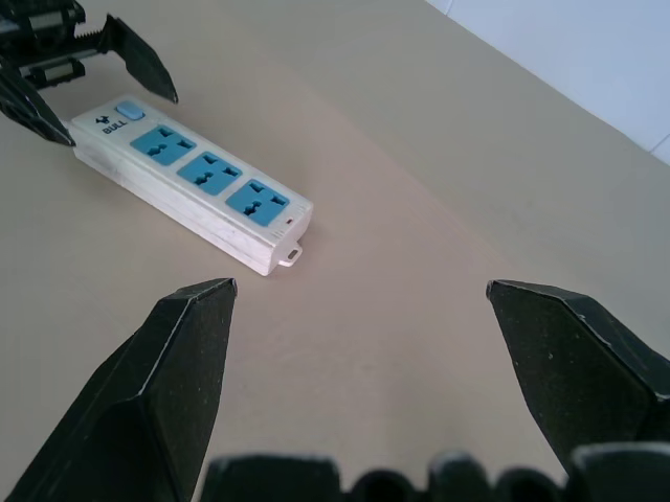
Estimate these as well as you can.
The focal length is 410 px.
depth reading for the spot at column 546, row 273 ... 0.39m
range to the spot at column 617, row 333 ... 0.07m
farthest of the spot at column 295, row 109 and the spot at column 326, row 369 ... the spot at column 295, row 109
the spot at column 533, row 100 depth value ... 0.58m
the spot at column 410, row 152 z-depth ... 0.44m
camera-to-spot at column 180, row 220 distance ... 0.30m
